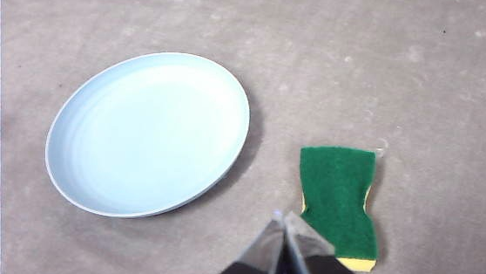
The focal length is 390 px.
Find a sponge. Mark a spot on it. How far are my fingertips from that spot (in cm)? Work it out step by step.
Where the fingertips would meet: pixel (285, 225), depth ≈ 13.4 cm
Sponge: pixel (335, 173), depth ≈ 33.4 cm
Forward = object depth − fingertip depth = 33.4 − 13.4 = 20.0 cm
Right of the fingertips ≈ 4.3 cm
Down from the fingertips ≈ -0.6 cm
Total distance = √(forward² + right² + down²) = √(20.0² + 4.3² + (-0.6)²) = 20.5 cm
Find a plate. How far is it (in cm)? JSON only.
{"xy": [153, 129], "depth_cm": 40.8}
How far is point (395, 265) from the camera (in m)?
0.324
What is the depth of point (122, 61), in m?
0.475
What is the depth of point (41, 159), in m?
0.404
